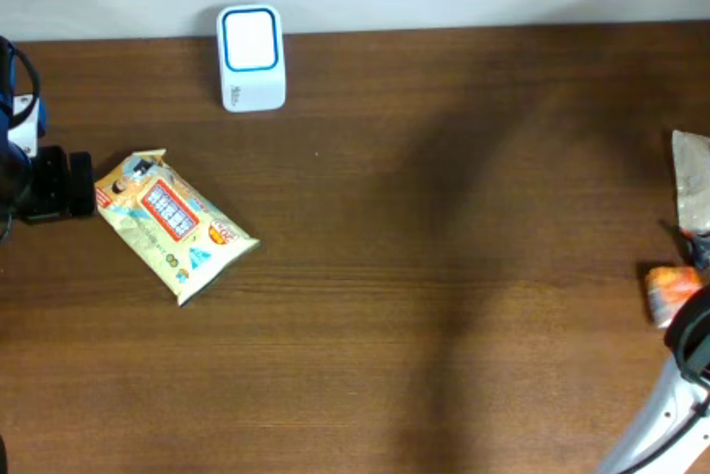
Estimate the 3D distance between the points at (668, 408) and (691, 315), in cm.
8.2
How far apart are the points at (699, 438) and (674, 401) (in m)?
0.037
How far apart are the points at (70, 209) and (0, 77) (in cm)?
14.0
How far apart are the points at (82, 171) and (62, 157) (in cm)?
2.6
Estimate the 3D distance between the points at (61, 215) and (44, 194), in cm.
2.4
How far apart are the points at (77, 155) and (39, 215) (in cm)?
7.6
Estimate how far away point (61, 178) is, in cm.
69.6
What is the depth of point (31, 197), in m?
0.681
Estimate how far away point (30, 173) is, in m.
0.663
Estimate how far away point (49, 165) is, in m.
0.699
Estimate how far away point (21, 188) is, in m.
0.653
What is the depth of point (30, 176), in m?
0.663
